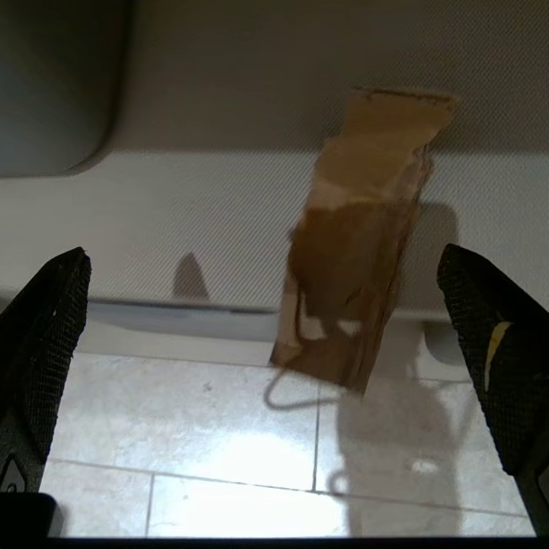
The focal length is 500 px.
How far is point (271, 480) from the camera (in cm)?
59.9
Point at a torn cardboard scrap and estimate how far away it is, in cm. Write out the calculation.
Location: (373, 166)
Edges: (312, 375), (398, 91)
Apparent size = sqrt((398 - 312)^2 + (375 - 91)^2) = 297 px
Actual size: about 10.2 cm
Distance from the camera = focal length * actual size / apparent size = 500 * 10.2 / 297 = 17.2 cm
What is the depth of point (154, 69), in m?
0.230
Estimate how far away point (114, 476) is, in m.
0.630
